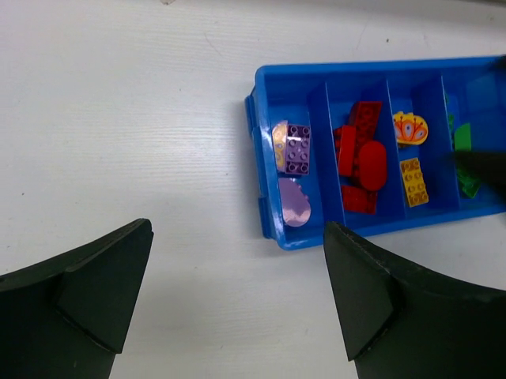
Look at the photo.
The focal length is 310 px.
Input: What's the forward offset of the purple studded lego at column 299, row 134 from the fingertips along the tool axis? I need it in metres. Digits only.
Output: 0.224
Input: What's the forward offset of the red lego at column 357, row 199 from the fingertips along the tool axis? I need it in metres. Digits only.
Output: 0.170
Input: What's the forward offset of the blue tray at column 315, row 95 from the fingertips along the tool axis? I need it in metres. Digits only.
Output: 0.263
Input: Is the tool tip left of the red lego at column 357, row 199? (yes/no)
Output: yes
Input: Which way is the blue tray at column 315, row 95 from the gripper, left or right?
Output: right
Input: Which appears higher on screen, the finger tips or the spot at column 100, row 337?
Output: the finger tips
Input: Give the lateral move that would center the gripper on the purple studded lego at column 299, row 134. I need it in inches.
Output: right 2.7
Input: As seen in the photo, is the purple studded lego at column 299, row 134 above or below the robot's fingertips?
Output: above
